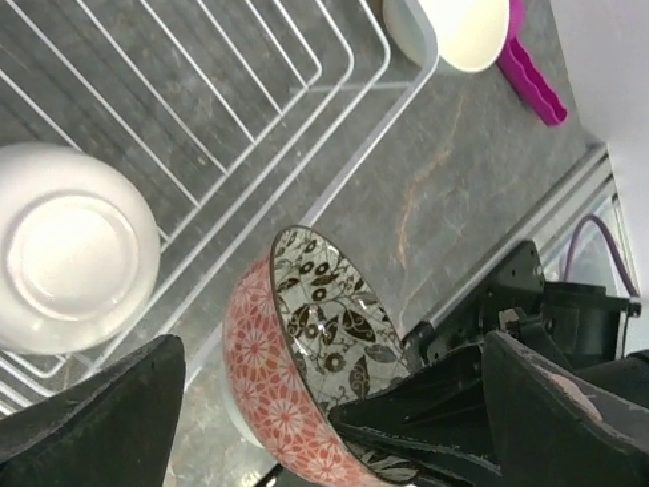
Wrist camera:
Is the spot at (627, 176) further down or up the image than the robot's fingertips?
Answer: Up
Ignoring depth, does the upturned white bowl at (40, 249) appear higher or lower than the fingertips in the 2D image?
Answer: Higher
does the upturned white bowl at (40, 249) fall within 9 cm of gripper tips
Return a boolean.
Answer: False
